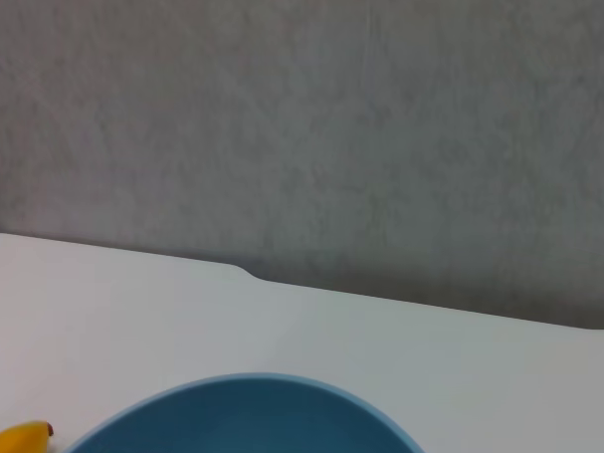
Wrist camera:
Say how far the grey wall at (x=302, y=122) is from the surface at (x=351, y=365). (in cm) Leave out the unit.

24.0

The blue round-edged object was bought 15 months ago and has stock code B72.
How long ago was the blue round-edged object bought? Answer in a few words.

15 months ago

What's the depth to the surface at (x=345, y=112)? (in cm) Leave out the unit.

55.8

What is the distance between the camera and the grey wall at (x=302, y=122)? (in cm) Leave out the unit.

58.5

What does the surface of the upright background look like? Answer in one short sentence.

It is grey and mottled, with faint blotches and streaks.

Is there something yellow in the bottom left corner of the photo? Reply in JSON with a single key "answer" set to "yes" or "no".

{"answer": "yes"}

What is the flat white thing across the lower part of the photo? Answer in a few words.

A white tabletop

